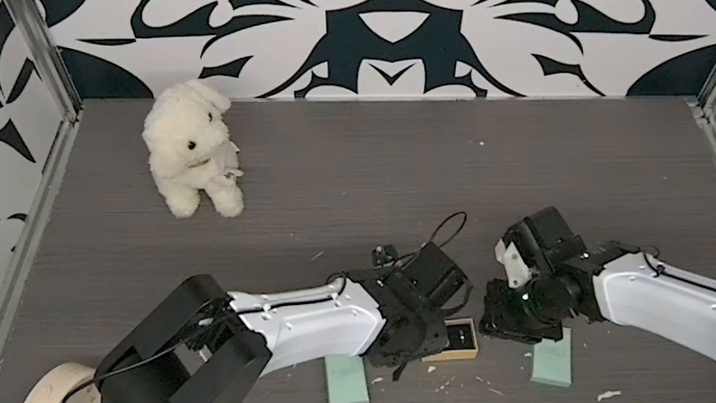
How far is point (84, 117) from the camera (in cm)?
123.4
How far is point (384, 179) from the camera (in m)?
1.13
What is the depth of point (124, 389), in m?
0.50
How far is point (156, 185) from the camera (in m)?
1.05
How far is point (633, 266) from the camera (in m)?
0.65
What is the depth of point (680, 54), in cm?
120.2
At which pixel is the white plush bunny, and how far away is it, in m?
(191, 152), 0.945 m
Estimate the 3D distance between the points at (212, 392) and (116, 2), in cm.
81.6
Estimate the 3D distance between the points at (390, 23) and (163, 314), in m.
0.75
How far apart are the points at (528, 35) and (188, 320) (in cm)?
85.4
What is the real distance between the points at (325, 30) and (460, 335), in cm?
56.0
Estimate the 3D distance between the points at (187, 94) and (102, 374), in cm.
51.2
